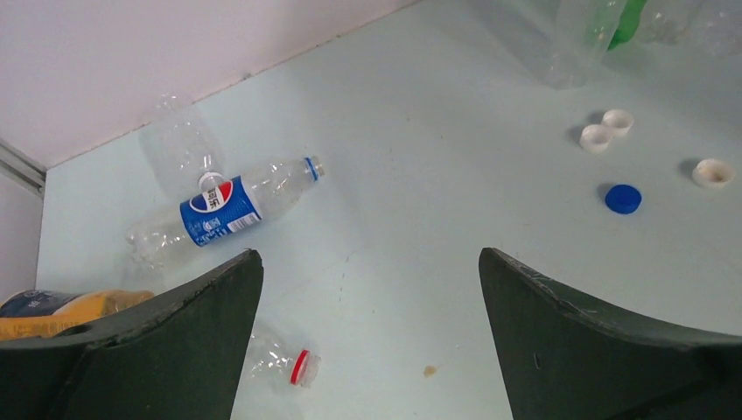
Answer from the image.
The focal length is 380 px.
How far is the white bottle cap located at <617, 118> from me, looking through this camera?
43.6 cm

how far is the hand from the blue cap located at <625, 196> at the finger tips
34.7 cm

